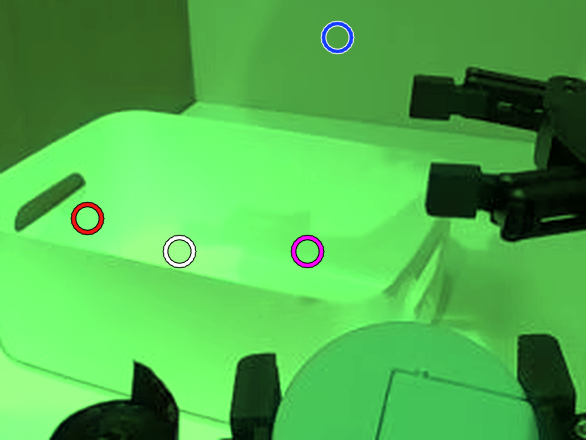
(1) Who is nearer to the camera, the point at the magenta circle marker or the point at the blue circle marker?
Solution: the point at the magenta circle marker
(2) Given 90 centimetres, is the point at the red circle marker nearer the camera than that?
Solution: yes
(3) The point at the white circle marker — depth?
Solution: approx. 71.8 centimetres
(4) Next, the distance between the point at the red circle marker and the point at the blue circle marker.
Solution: approx. 35.8 centimetres
